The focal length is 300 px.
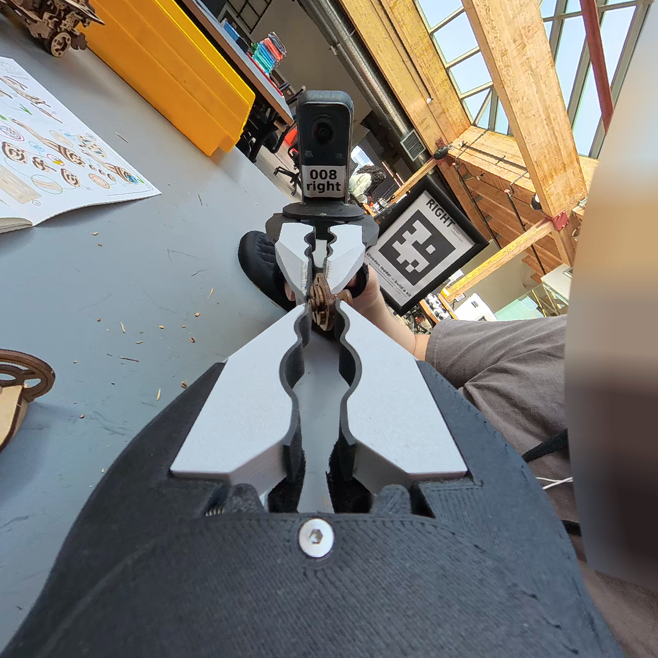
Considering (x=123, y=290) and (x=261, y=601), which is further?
(x=123, y=290)

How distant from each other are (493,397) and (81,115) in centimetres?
51.9

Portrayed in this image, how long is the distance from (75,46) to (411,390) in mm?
489

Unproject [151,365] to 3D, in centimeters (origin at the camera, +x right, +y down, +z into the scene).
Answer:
(-10.7, 2.2, 17.7)

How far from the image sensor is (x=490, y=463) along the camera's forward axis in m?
0.066

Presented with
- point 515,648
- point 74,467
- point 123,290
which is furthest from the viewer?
point 123,290

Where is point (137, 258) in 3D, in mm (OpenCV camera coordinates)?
(-144, -53, 222)

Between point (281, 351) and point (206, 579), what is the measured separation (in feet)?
0.207

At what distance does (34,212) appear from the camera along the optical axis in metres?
0.175

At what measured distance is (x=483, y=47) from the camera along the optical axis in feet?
11.983

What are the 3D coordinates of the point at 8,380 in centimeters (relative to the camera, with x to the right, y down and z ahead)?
(-12.3, 2.0, 11.2)

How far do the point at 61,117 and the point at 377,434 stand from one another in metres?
0.366

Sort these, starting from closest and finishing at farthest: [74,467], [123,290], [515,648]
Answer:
[515,648] < [74,467] < [123,290]

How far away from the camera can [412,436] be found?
7.1 centimetres

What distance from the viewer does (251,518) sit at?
5.2cm

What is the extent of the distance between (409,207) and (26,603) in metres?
0.890

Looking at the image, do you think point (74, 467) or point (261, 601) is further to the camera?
point (74, 467)

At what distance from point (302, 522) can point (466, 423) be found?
1.83 inches

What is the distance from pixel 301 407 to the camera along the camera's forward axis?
0.266 metres

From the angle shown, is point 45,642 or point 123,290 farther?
point 123,290

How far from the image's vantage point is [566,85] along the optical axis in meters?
4.965

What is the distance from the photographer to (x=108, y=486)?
61 millimetres

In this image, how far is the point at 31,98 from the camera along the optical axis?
239 millimetres
